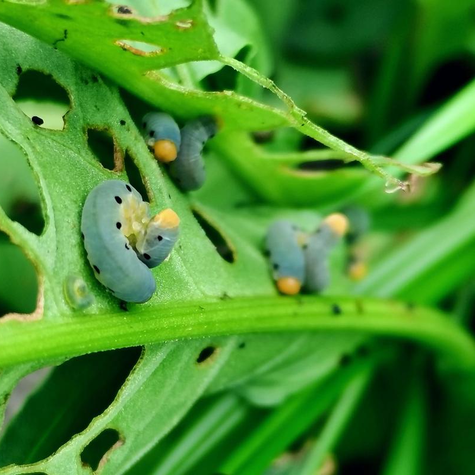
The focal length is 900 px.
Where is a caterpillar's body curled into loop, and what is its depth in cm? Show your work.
Pixel: (125, 239)
Opposite edges: (110, 180), (143, 301)
Span in pixels = sqrt((143 - 110)^2 + (301 - 180)^2) = 125 px
Real span: about 1.1 cm
Distance = focal length * real span / span in pixels = 900 * 1.1 / 125 = 7.9 cm
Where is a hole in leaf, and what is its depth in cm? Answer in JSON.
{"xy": [67, 394], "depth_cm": 9.2}
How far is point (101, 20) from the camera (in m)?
0.07
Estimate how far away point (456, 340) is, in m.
0.12
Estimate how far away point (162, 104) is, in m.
0.09
